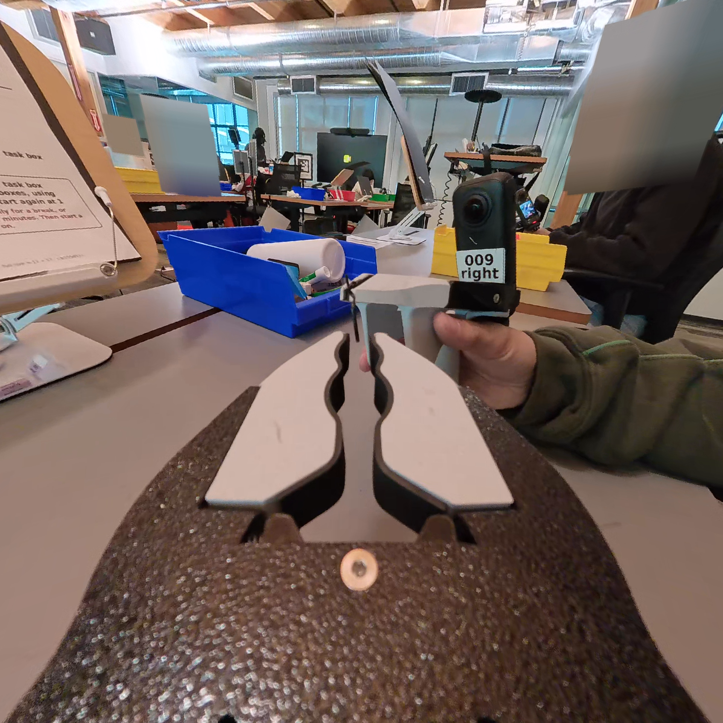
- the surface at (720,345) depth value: 258.8cm
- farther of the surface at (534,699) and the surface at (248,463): the surface at (248,463)
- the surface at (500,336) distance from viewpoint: 20.9cm
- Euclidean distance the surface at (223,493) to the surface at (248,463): 0.8cm
